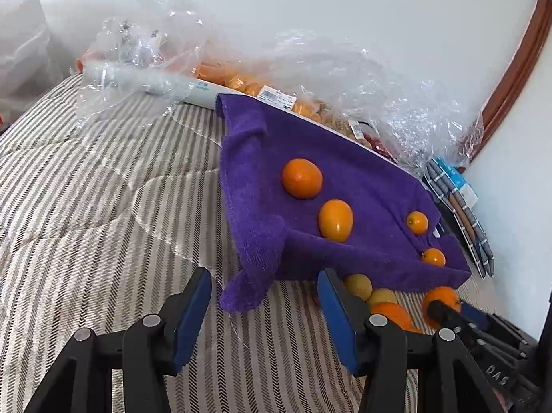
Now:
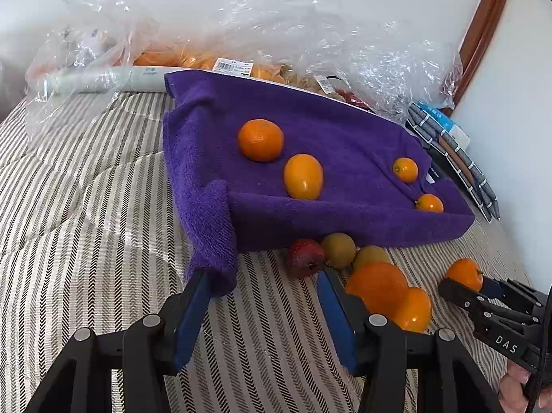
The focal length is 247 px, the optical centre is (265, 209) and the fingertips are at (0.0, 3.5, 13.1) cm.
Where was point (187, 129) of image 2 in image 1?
[243, 158]
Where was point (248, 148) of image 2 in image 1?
[291, 185]
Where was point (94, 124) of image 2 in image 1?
[145, 127]
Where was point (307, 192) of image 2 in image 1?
[339, 235]
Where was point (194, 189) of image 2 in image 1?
[249, 217]
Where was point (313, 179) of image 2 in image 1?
[344, 224]
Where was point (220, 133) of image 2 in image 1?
[267, 165]
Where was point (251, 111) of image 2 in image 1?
[291, 146]
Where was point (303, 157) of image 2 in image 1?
[339, 203]
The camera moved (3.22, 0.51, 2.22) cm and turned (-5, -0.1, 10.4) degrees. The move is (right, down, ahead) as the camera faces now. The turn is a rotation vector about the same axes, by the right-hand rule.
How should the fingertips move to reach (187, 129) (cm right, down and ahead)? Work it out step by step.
Same point in image 1: (243, 158)
Lens distortion: too large to triangulate
Depth: about 16.4 cm
Right of the camera: about -5.6 cm
Down from the camera: about -5.7 cm
From the fingertips = (right, down, depth) - fingertips = (-5.6, -5.7, 16.4) - (0.0, 3.5, 13.1) = (-5.6, -9.2, 3.3) cm
Between the fingers? no
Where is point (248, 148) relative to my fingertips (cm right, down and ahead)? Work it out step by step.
Same point in image 1: (291, 185)
Lens distortion: small
Corrected for the turn = (291, 185) rotated by (5, 0.1, -10.4) degrees = (285, 159)
Shift in x = 285 - 248 = 37 px
Pixels from centre = 285 - 265 = 20 px
Depth = (focal length * move right - pixels from centre * move ahead) / shift = (247 * 3.22 - 20 * 2.22) / 37 = (795.34 - 44.4) / 37 = 750.94 / 37 = 20.3 cm
Right of the camera = (x - centre x) * depth / focal length = (248 - 265) * 20.3 / 247 = -1.4 cm
Down from the camera = (y - centre y) * depth / focal length = (148 - 209) * 20.3 / 247 = -5.0 cm
From the fingertips = (right, down, depth) - fingertips = (-1.4, -5.0, 20.3) - (0.0, 3.5, 13.1) = (-1.4, -8.5, 7.2) cm
Between the fingers? no
